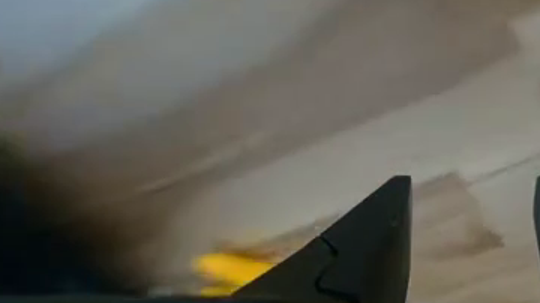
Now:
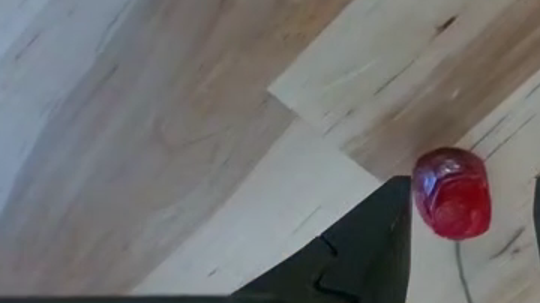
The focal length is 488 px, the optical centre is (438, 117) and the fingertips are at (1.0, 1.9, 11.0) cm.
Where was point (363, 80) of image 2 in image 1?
out of view
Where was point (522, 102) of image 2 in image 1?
out of view
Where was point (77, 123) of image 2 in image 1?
[361, 2]
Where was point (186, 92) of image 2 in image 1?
[453, 4]
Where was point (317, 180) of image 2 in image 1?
[511, 101]
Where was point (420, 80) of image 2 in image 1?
out of view
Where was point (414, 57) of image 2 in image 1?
out of view
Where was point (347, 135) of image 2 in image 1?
out of view
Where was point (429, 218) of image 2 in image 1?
out of view
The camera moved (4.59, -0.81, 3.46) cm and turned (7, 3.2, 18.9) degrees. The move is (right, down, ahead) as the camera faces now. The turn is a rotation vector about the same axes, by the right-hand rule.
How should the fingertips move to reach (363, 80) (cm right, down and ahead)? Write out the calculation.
In image 1: out of view, so can't triangulate
Depth ≈ 11.5 cm
Right of the camera = (x - centre x) * depth / focal length = (363 - 438) * 11.5 / 488 = -1.8 cm
Down from the camera = (y - centre y) * depth / focal length = (80 - 117) * 11.5 / 488 = -0.9 cm
From the fingertips = (right, down, depth) - fingertips = (-1.8, -0.9, 11.5) - (1.0, 1.9, 11.0) = (-2.8, -2.8, 0.5) cm
Is that point where the fingertips would close? no
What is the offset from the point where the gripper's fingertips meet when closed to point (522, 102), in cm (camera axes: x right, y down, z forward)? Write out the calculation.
In image 1: out of view, so can't triangulate
Depth ≈ 12.4 cm
Right of the camera = (x - centre x) * depth / focal length = (522 - 438) * 12.4 / 488 = 2.1 cm
Down from the camera = (y - centre y) * depth / focal length = (102 - 117) * 12.4 / 488 = -0.4 cm
From the fingertips = (right, down, depth) - fingertips = (2.1, -0.4, 12.4) - (1.0, 1.9, 11.0) = (1.1, -2.3, 1.4) cm
Is that point where the fingertips would close? no
